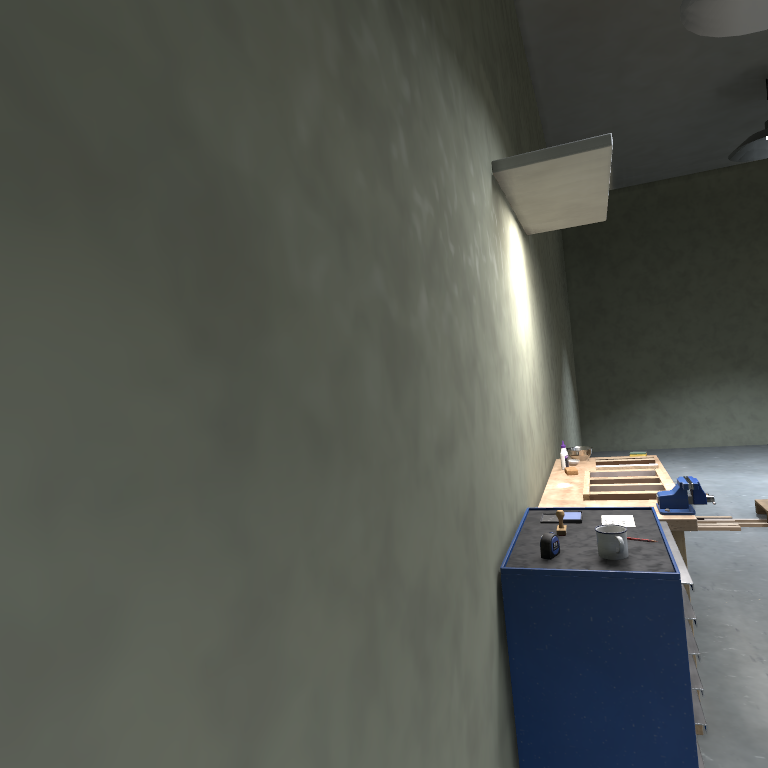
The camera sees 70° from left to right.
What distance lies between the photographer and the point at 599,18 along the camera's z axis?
431.9 cm

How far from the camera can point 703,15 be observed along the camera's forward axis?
2340 millimetres

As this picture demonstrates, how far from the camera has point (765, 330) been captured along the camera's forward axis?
813.1 centimetres

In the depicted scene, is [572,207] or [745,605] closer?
[572,207]

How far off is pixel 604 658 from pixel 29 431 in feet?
5.161

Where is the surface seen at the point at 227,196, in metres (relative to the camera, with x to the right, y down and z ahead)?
(-0.151, -0.181, 0.528)

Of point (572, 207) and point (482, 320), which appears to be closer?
point (482, 320)

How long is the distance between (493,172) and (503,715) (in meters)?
1.892

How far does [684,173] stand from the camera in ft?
27.358

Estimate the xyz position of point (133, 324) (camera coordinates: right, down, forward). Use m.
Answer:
(-0.185, -0.044, 0.405)

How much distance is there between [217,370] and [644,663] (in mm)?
1468

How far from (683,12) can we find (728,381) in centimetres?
742.6

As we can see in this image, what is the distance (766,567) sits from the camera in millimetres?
3743

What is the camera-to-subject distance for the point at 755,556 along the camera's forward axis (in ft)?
12.974

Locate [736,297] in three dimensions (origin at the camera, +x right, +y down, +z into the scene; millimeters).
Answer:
(5305, -1302, 8245)

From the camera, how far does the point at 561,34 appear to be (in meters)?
4.480

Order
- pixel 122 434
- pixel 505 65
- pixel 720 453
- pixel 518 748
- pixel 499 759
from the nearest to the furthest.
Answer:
1. pixel 122 434
2. pixel 499 759
3. pixel 518 748
4. pixel 505 65
5. pixel 720 453

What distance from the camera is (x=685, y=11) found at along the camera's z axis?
2261 mm

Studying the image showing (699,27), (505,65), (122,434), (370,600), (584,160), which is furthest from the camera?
(505,65)

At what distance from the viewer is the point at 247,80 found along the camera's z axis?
1.900ft

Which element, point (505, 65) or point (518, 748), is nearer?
point (518, 748)

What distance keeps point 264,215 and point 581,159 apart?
193.5 centimetres

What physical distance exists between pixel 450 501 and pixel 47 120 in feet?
3.258
